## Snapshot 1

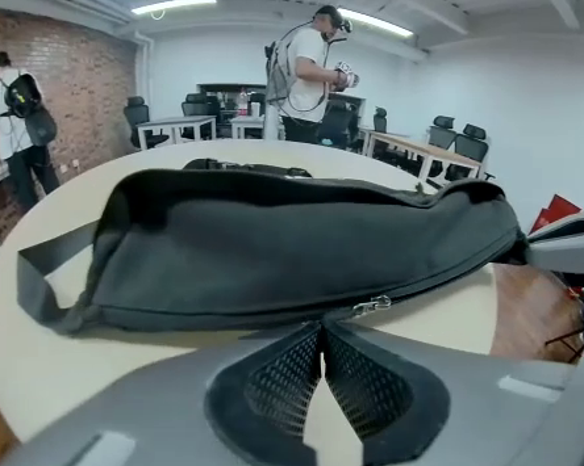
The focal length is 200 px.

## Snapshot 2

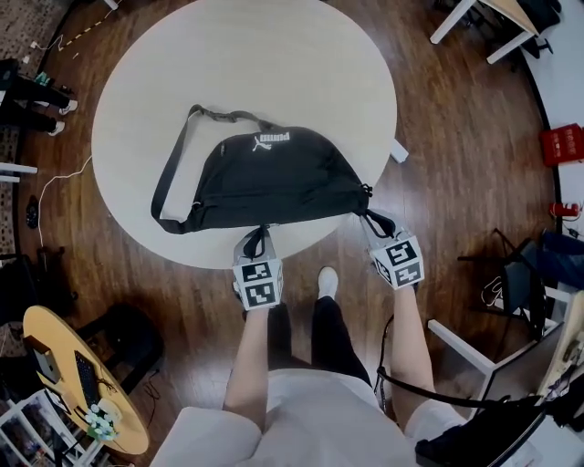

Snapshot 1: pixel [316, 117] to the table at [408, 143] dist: 4 feet
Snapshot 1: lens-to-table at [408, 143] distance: 5 feet
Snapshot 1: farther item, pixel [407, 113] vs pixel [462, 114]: pixel [407, 113]
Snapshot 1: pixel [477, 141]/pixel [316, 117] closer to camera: pixel [316, 117]
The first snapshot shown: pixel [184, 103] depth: 11 feet
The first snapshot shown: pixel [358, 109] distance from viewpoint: 12 feet
